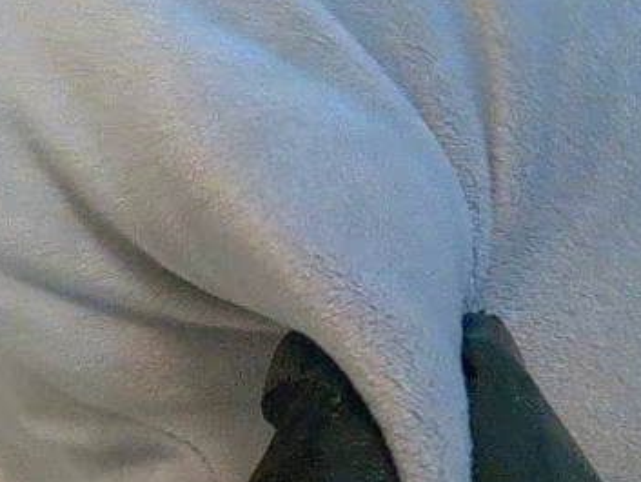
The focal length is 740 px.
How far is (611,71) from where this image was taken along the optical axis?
0.117 meters

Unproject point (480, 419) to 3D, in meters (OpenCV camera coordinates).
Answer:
(0.015, 0.016, 0.067)

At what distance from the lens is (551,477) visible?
62mm

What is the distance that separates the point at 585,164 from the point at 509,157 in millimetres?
13

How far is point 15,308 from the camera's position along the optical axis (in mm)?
120

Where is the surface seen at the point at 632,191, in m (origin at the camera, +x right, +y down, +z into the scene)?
(0.047, -0.007, 0.112)

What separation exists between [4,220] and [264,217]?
2.35 inches

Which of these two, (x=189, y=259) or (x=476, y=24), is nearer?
(x=189, y=259)

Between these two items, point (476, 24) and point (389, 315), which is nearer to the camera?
point (389, 315)

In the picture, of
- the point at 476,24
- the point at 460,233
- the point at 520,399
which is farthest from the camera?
the point at 476,24

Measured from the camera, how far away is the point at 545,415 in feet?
0.224

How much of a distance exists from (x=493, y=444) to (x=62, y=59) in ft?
0.263

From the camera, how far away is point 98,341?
115 millimetres

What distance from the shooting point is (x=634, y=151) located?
0.114m

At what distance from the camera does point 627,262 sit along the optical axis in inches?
4.22

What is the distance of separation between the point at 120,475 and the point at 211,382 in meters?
0.043

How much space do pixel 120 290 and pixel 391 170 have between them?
4.7cm

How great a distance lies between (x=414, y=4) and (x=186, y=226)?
1.87 inches

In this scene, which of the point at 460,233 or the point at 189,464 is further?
the point at 189,464

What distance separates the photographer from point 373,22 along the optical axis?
0.105 metres

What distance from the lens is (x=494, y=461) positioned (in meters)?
0.063

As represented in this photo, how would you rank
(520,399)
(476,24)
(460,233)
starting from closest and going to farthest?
(520,399) < (460,233) < (476,24)

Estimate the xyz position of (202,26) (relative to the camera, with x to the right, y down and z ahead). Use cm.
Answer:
(-1.5, -2.7, 9.7)
